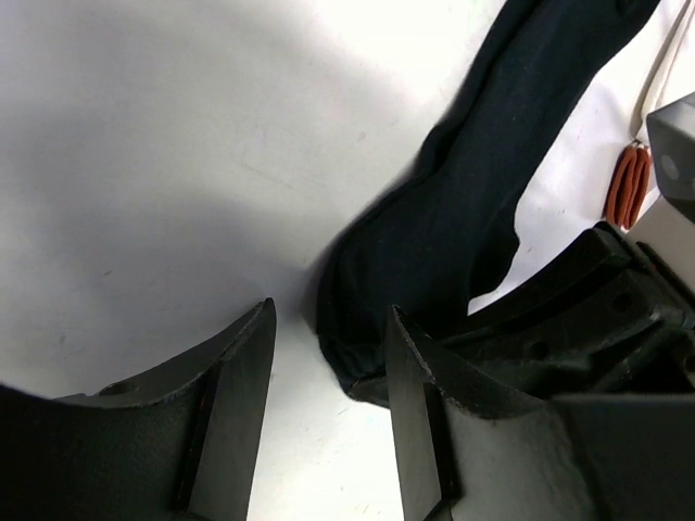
### please estimate depth for the point at (96, 15)
8.7 cm

### For this image, determine the depth of the point at (647, 83).
29.8 cm

### Along the viewing direction, how far away is the point at (16, 178)?
9.0 cm

### What's the distance to the point at (283, 393) from the camera position?
17.9 cm

### What depth would a depth sensor at the camera report for the point at (319, 90)?
12.9 cm

### i need the depth for the point at (250, 252)
13.8 cm

### Kindly provide the distance between the point at (250, 252) and the point at (16, 178).
6.4 cm

### depth from camera for the point at (92, 345)
11.6 cm

